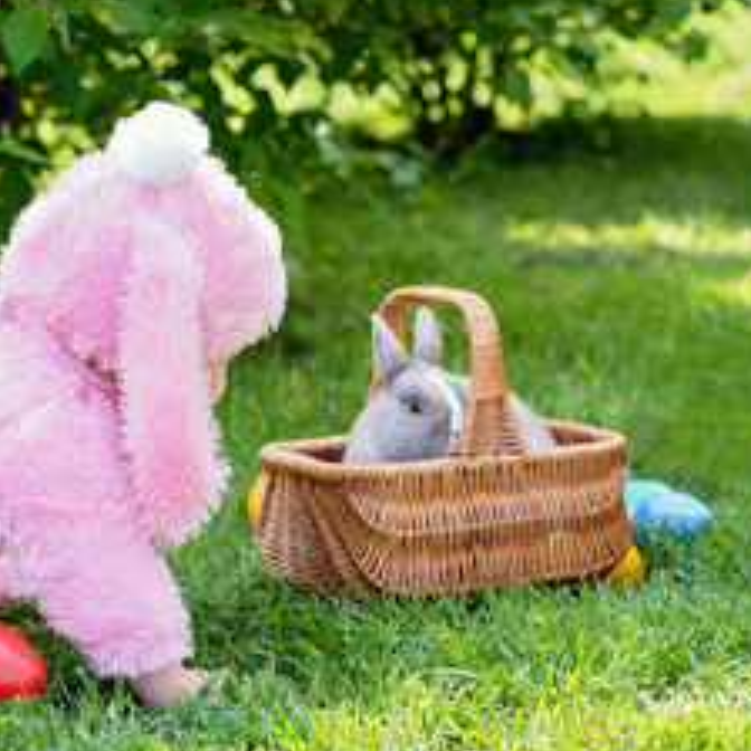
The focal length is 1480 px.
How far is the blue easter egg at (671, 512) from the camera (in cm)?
303.0
